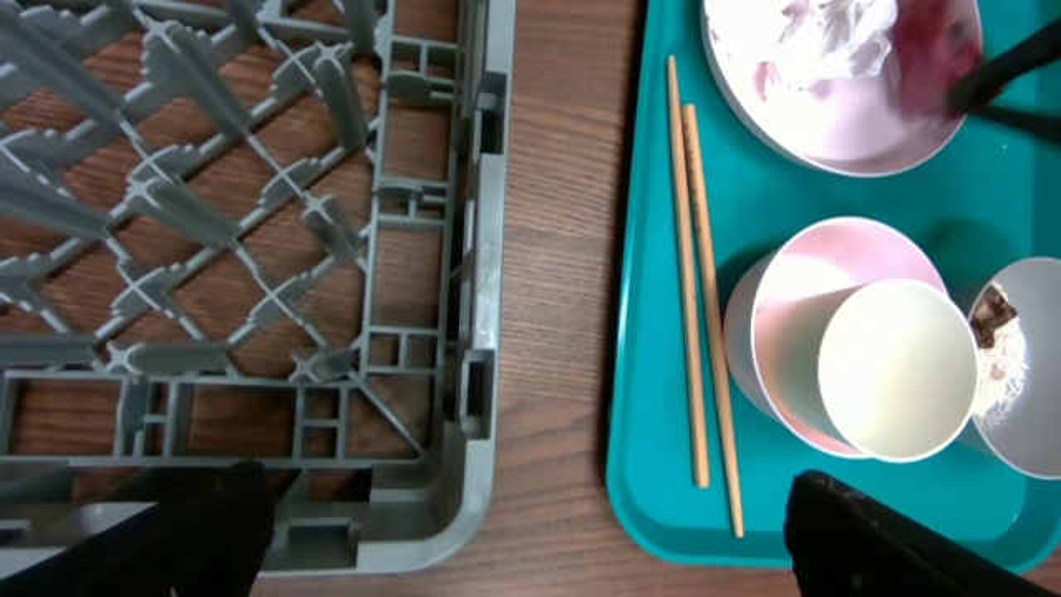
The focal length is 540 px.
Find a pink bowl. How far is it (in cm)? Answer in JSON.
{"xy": [846, 254], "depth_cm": 28.8}
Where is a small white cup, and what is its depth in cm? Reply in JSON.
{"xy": [897, 359], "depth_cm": 22.6}
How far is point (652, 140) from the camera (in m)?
0.300
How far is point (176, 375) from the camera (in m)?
0.229
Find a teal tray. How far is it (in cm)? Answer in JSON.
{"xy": [973, 204], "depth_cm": 34.9}
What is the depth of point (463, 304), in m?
0.197
